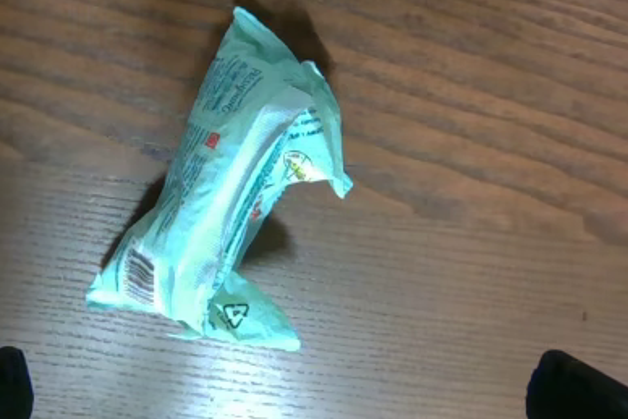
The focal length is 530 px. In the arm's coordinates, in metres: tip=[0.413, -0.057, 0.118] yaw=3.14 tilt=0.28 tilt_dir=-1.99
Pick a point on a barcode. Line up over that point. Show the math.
Barcode: pixel (140, 275)
Spot straight below the gripper: (245, 249)
Error right in the image ≈ -0.037 m
Error up in the image ≈ -0.012 m
Image right, in the arm's axes = (cos(yaw), sin(yaw)) = (cos(3.14), sin(3.14)) = (-1.000, 0.002)
Image up, in the arm's axes = (-sin(yaw), cos(yaw)) = (-0.002, -1.000)
Move = error right × image right + error up × image up = -0.037 × (-1.000, 0.002) + (-0.012) × (-0.002, -1.000) = (0.037, 0.012) m
Target = tip + move = (0.413, -0.057) + (0.037, 0.012) = (0.450, -0.045) m
Length of the move = √(0.037² + 0.012²) = 0.039 m
Already lined up (within 0.02 m)? 0.039 ≥ 0.02, so no
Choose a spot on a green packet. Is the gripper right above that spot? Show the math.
Green packet: pixel (232, 186)
Spot straight below the gripper: (245, 249)
Error right in the image ≈ -0.005 m
Error up in the image ≈ 0.021 m
Image right, in the arm's axes = (cos(yaw), sin(yaw)) = (cos(3.14), sin(3.14)) = (-1.000, 0.002)
Image up, in the arm's axes = (-sin(yaw), cos(yaw)) = (-0.002, -1.000)
Move = error right × image right + error up × image up = -0.005 × (-1.000, 0.002) + 0.021 × (-0.002, -1.000) = (0.005, -0.021) m
Target = tip + move = (0.413, -0.057) + (0.005, -0.021) = (0.418, -0.078) m
Length of the move = √(0.005² + (-0.021)²) = 0.022 m
Lined up (within 0.02 m)? 0.022 ≥ 0.02, so no
